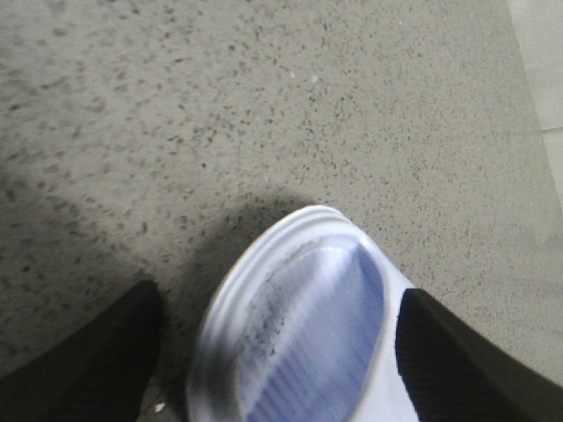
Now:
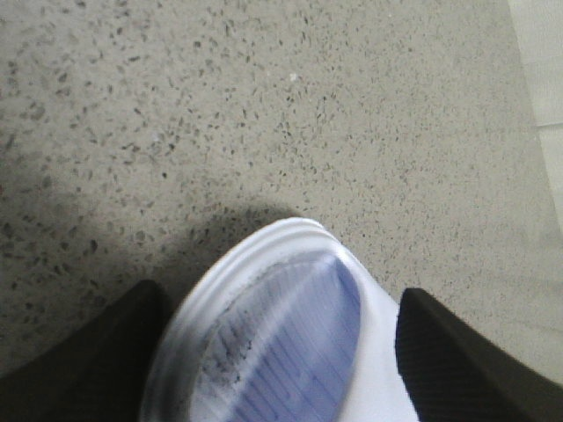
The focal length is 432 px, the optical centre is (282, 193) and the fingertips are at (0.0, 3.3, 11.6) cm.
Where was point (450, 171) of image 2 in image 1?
[460, 171]
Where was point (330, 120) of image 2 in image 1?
[347, 119]
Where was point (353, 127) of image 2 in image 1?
[368, 126]
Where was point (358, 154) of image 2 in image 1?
[373, 151]
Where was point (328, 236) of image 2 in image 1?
[349, 222]
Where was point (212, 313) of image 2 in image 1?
[248, 294]
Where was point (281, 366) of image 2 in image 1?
[311, 346]
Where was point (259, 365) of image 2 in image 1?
[291, 343]
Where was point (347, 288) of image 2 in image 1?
[369, 275]
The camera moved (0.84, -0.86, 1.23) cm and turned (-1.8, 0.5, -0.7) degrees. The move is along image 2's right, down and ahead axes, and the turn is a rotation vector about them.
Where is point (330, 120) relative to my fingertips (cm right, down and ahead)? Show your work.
Match in image 1: (347, 119)
Lens distortion: small
Corrected for the turn = (347, 119) rotated by (1.8, -0.5, 0.7) degrees = (345, 106)
Disparity in x = 345 - 330 = 15 px
Pixels from centre = 345 - 282 = 63 px
Depth = (focal length · move right - pixels from centre · move ahead) / disparity = (432 · 0.84 - 63 · 1.23) / 15 = (362.88 - 77.49) / 15 = 285.39 / 15 = 19.0 cm
Right of the camera = (x - centre x) · depth / focal length = (330 - 282) · 19.0 / 432 = 2.1 cm
Down from the camera = (y - centre y) · depth / focal length = (120 - 193) · 19.0 / 432 = -3.2 cm
Offset = (right, down, depth) - fingertips = (2.1, -3.2, 19.0) - (0.0, 3.3, 11.6) = (2.1, -6.5, 7.4) cm
Would the fingertips close on that exact spot? no
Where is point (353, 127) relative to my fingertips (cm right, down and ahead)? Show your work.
Match in image 1: (368, 126)
Lens distortion: small
Corrected for the turn = (368, 126) rotated by (1.8, -0.5, 0.7) degrees = (365, 113)
Disparity in y = 113 - 127 = -14 px
Pixels from centre = 113 - 193 = -80 px
Depth = (focal length · move down - pixels from centre · move ahead) / disparity = (432 · (-0.86) - (-80) · 1.23) / (-14) = (-371.52 - (-98.4)) / (-14) = -273.12 / (-14) = 19.5 cm
Right of the camera = (x - centre x) · depth / focal length = (353 - 282) · 19.5 / 432 = 3.2 cm
Down from the camera = (y - centre y) · depth / focal length = (127 - 193) · 19.5 / 432 = -3.0 cm
Offset = (right, down, depth) - fingertips = (3.2, -3.0, 19.5) - (0.0, 3.3, 11.6) = (3.2, -6.3, 7.9) cm
Would the fingertips close on that exact spot? no
